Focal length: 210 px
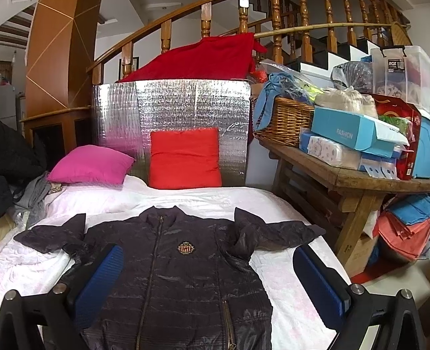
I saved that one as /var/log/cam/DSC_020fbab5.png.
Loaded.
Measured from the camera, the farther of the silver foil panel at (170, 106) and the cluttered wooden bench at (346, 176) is the silver foil panel.
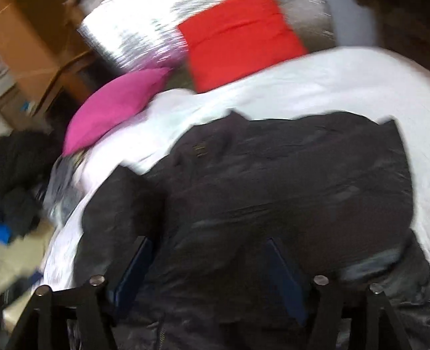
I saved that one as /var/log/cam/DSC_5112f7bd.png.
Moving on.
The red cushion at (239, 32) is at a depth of 53.0 centimeters.
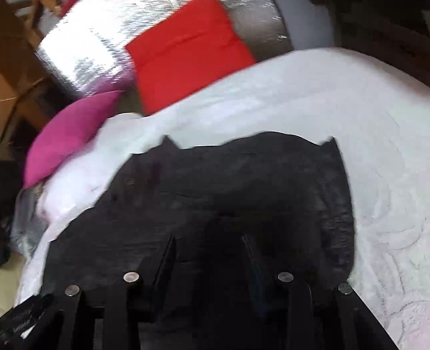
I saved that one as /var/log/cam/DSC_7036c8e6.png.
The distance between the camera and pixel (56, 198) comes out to 50.8 centimeters.
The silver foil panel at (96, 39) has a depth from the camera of 59.4 centimeters.
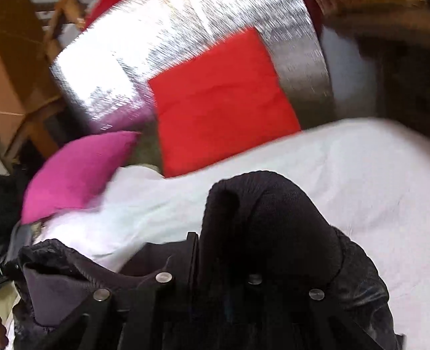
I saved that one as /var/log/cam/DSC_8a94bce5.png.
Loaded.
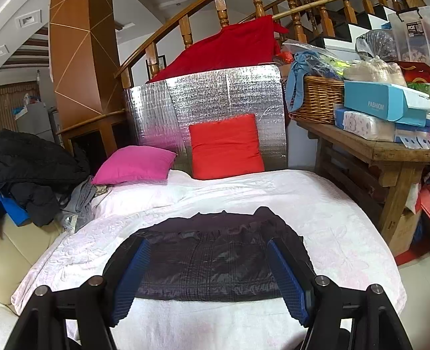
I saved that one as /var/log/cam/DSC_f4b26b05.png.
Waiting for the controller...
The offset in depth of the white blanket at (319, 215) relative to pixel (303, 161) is -66.9 centimeters.
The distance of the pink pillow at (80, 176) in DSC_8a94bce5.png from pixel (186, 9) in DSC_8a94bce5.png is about 56.8 centimeters.
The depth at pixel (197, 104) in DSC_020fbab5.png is 116.0 centimeters.
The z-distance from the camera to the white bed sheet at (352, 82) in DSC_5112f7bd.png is 27.2 centimeters.
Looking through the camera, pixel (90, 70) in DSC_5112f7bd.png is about 74.2 centimeters away.
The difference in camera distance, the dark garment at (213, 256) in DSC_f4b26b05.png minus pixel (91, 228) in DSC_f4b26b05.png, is -32.1 centimeters.
